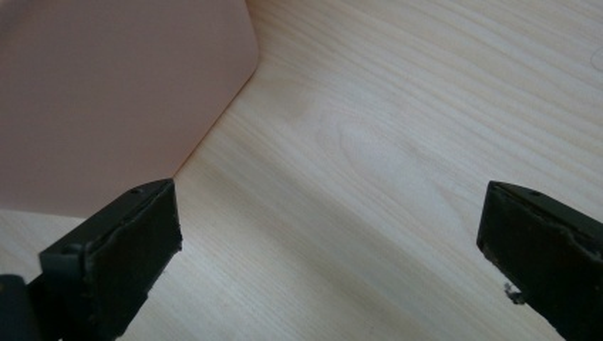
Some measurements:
Tell me which of the surface at (509, 210) and the surface at (346, 64) is more distant from the lens.
=> The surface at (346, 64) is farther.
Tell me which of the surface at (516, 176) and the surface at (40, 107) is more distant from the lens.
=> The surface at (516, 176) is farther.
Tell me which of the surface at (319, 269) and the surface at (289, 110) is more distant from the lens.
=> The surface at (289, 110) is farther.
Could you work out the distance between the surface at (509, 210) and the surface at (516, 176)?
=> Straight line: 12.3 cm.
What's the depth of the surface at (225, 80) in this frame?
=> Depth: 18.3 cm.
Please determine how far apart the surface at (289, 110) and the surface at (319, 269) are.
=> Best guess: 10.0 cm.
How far does the surface at (40, 107) sit from the surface at (225, 80)?
=> About 9.7 cm, straight-line.
